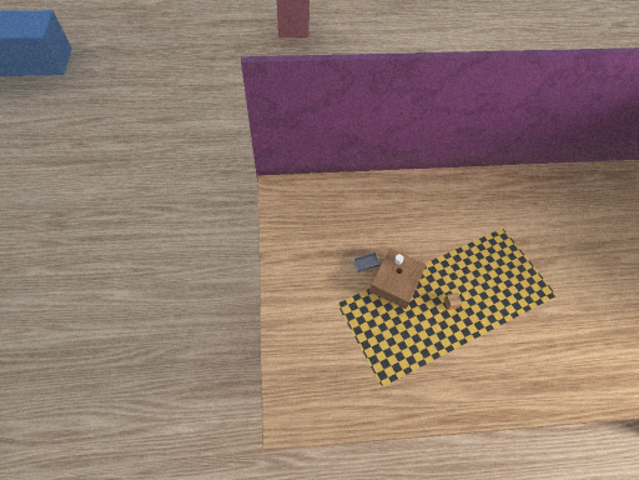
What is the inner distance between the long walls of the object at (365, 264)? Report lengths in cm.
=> 3.3
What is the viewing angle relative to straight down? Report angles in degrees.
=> 30
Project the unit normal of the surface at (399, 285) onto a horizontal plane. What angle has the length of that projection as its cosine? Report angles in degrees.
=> 90
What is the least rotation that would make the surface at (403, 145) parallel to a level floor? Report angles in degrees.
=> 90
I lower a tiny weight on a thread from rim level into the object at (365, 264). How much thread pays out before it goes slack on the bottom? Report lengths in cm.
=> 1.4
